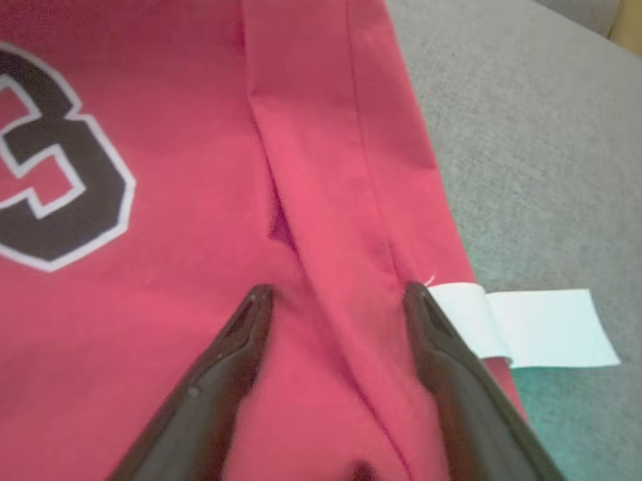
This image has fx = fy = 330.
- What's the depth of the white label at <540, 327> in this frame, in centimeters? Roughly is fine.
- 10 centimeters
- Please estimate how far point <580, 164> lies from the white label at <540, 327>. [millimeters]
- 82 millimeters
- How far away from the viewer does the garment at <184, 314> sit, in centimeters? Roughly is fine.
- 9 centimeters
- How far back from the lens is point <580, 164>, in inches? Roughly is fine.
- 5 inches
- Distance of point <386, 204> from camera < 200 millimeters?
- Yes
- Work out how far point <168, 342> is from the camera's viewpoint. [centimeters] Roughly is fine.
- 9 centimeters
